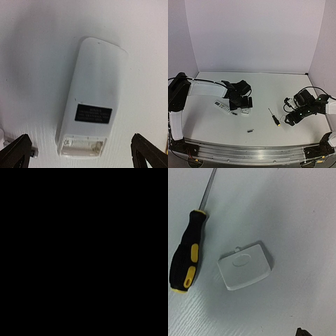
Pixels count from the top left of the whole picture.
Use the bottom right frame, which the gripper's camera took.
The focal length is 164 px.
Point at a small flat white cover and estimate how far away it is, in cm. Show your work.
Location: (244, 266)
Edges: (221, 276), (266, 257)
Apparent size = √((266 − 221)² + (276 − 257)²) = 49 px
Actual size ≈ 5.0 cm
Distance from the camera = focal length × actual size / apparent size = 164 × 5.0 / 49 = 16.7 cm
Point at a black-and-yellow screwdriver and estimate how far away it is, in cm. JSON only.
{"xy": [189, 255], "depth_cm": 15.1}
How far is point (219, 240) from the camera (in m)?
0.17
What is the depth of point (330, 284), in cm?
17.0
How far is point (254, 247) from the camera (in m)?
0.17
